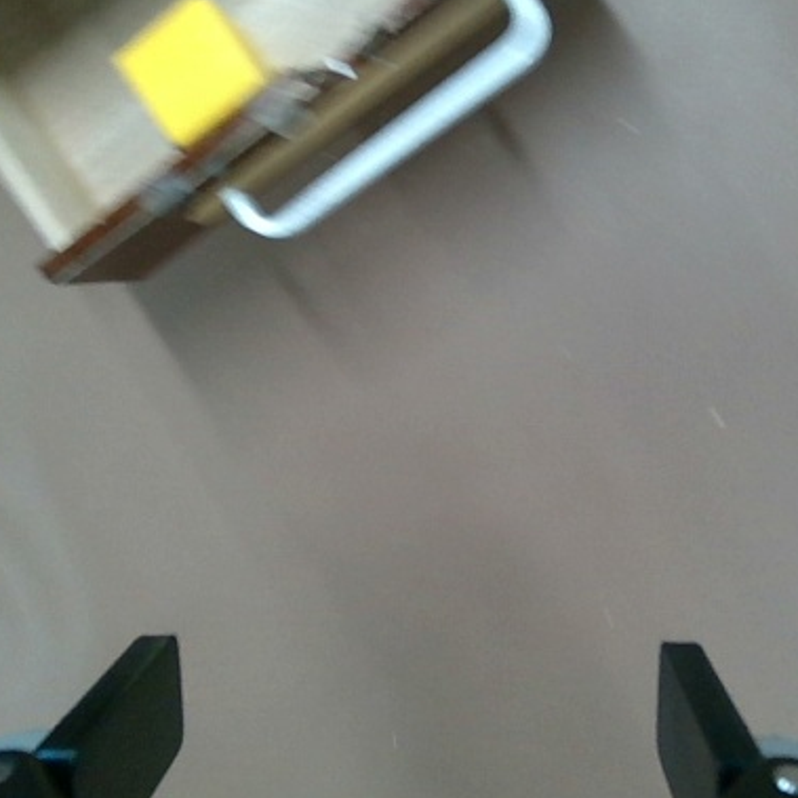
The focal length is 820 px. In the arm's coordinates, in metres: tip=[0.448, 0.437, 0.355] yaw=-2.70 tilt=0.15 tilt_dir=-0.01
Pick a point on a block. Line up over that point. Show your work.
Block: pixel (188, 64)
Where the gripper would land: (533, 427)
Gap right in the picture ≈ -0.142 m
Gap up in the picture ≈ 0.184 m
Picture right, in the arm's axes = (cos(yaw), sin(yaw)) = (cos(-2.70), sin(-2.70)) = (-0.904, -0.427)
Picture up, in the arm's axes = (-sin(yaw), cos(yaw)) = (0.427, -0.904)
Move = gap right × picture right + gap up × picture up = -0.142 × (-0.904, -0.427) + 0.184 × (0.427, -0.904) = (0.207, -0.106) m
Goal = tip + move = (0.448, 0.437) + (0.207, -0.106) = (0.655, 0.331) m
Length of the move = √(0.207² + (-0.106)²) = 0.233 m
Lined up before moving (within 0.02 m)? 0.233 ≥ 0.02, so no
